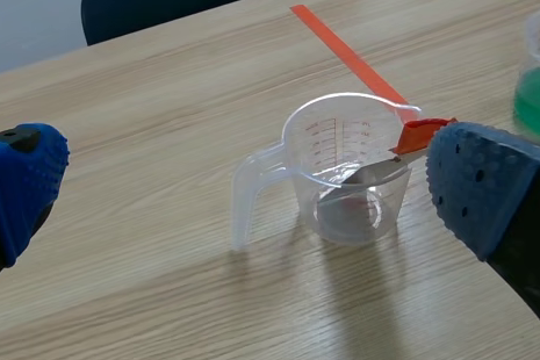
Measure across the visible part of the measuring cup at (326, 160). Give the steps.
Real size: about 10.6 cm
Edge pixels: (326, 95), (326, 238)
Size in the image = 238 - 95 = 143 px
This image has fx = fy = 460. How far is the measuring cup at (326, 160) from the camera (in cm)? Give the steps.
Depth = focal length * real size / size in the image = 460 * 10.6 / 143 = 34.1 cm
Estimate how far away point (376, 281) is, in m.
0.320
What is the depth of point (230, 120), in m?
0.474
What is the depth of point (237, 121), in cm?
47.1
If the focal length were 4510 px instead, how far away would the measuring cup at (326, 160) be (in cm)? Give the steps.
Depth = focal length * real size / size in the image = 4510 * 10.6 / 143 = 334.3 cm
